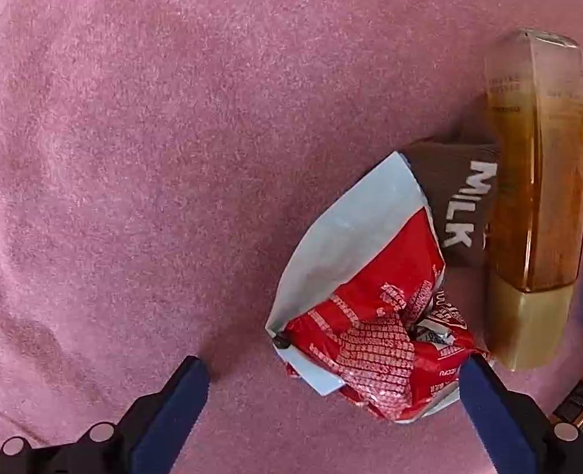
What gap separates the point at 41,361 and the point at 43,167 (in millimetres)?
72

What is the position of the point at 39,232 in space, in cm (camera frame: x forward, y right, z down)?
(10.0, -8.7, -0.3)

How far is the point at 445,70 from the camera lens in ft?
0.336

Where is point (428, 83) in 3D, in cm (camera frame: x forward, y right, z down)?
(10.3, 4.4, -5.2)

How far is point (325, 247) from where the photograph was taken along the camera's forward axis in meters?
0.098

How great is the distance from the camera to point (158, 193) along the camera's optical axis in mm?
102

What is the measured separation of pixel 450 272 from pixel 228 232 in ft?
0.251

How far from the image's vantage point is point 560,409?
0.449 feet

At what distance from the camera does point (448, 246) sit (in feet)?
0.329

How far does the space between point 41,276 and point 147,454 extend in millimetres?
74

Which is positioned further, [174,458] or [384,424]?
[384,424]

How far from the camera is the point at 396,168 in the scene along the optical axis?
0.299 ft

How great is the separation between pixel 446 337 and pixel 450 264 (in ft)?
0.078

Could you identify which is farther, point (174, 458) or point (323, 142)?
point (323, 142)

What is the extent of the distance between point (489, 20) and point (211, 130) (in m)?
0.108

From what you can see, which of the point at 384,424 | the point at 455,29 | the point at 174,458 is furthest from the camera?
the point at 384,424

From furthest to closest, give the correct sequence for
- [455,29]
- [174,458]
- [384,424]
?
[384,424] > [455,29] > [174,458]

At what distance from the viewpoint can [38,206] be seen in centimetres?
9.8

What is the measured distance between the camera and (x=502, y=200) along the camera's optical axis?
0.097m

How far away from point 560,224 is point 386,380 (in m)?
0.072

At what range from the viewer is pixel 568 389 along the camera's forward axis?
13.9 centimetres

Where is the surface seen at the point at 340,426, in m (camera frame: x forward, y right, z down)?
(0.124, 0.018, 0.074)

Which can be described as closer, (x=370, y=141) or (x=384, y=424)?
(x=370, y=141)
